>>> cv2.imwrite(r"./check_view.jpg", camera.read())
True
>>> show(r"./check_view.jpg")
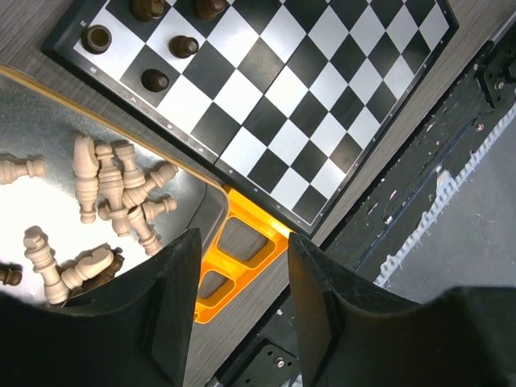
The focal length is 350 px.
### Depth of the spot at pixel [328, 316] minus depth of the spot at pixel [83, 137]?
-174 mm

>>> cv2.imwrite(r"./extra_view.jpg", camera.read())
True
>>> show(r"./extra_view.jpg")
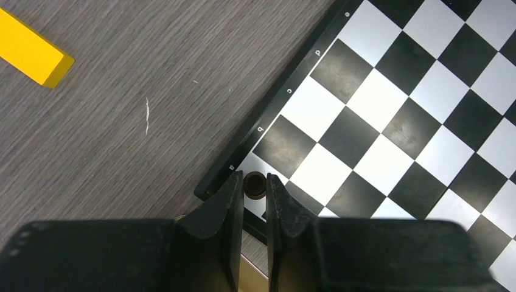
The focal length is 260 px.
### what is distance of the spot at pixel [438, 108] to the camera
181 mm

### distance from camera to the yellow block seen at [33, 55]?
167 mm

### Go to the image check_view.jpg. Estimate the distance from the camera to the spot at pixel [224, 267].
331 mm

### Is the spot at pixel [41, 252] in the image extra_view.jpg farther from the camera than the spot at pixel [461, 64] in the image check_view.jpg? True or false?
false

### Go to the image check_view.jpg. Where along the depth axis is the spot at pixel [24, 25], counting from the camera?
217 mm

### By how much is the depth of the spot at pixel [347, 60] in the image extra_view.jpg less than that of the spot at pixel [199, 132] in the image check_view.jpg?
100 mm

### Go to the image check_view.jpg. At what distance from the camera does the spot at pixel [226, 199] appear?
297 mm

